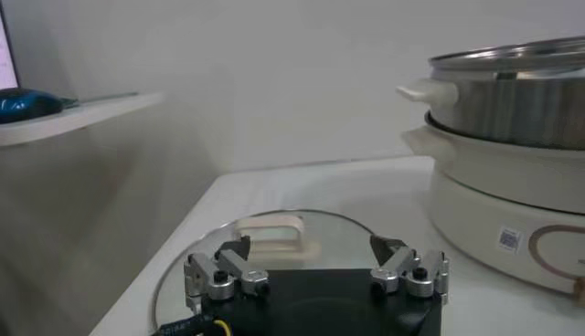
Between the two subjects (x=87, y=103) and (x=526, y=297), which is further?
(x=87, y=103)

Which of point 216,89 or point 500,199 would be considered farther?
point 216,89

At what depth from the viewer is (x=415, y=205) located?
0.47 meters

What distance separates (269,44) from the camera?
0.62m

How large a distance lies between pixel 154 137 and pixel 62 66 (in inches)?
9.60

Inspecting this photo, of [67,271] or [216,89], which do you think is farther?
[67,271]

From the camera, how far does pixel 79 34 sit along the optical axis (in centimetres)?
63.2

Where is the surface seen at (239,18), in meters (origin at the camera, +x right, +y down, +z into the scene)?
(-0.115, -0.309, 0.607)

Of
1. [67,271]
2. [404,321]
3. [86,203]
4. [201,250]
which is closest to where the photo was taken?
[404,321]

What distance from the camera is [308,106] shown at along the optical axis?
66.1 centimetres

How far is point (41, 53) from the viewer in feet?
2.13

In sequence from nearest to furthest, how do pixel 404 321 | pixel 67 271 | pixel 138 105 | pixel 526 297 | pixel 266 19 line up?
1. pixel 404 321
2. pixel 526 297
3. pixel 138 105
4. pixel 266 19
5. pixel 67 271

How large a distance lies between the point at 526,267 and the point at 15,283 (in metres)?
1.22

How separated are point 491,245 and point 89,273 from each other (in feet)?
3.22

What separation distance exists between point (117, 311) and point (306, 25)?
0.57 meters

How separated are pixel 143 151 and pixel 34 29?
12.94 inches

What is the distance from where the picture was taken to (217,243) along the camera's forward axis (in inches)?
17.08

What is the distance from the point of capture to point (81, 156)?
0.72 m

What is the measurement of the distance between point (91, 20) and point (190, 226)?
1.628ft

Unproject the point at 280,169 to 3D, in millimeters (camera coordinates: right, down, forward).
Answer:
(-36, -3, 703)

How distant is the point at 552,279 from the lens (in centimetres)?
27.0

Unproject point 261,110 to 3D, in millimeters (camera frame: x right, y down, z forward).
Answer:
(-75, -133, 669)

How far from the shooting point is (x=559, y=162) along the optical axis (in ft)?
0.78
